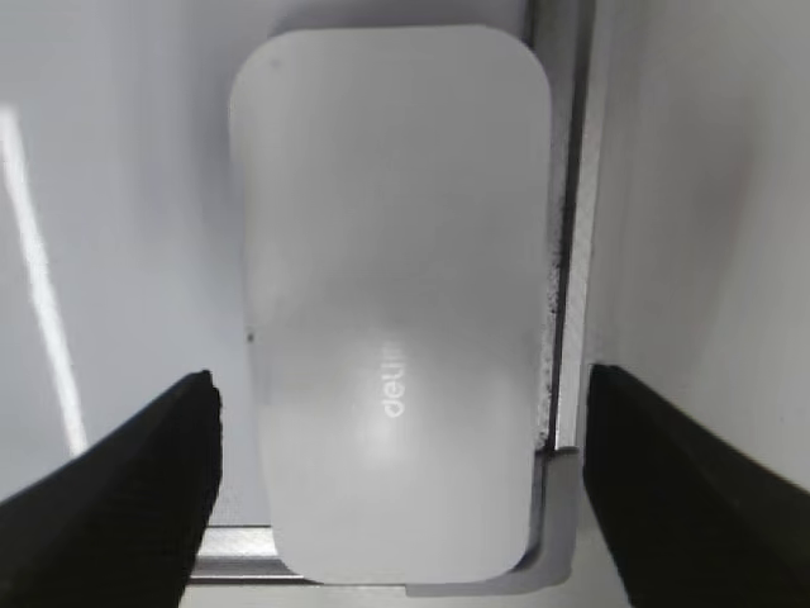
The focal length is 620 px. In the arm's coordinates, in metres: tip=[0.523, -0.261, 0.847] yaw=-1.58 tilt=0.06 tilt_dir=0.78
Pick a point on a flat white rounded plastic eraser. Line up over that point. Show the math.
Flat white rounded plastic eraser: pixel (392, 305)
Where the gripper would land: (403, 367)
Gap right in the picture ≈ -0.002 m
Gap up in the picture ≈ 0.014 m
Picture right, in the arm's axes = (cos(yaw), sin(yaw)) = (cos(-1.58), sin(-1.58)) = (-0.009, -1.000)
Picture up, in the arm's axes = (-sin(yaw), cos(yaw)) = (1.000, -0.009)
Move = gap right · picture right + gap up · picture up = -0.002 · (-0.009, -1.000) + 0.014 · (1.000, -0.009) = (0.014, 0.002) m
Target = tip + move = (0.523, -0.261) + (0.014, 0.002) = (0.537, -0.259) m
Length of the move = √(0.014² + 0.002²) = 0.014 m
Lined up already (within 0.02 m)? 0.014 < 0.02, so yes
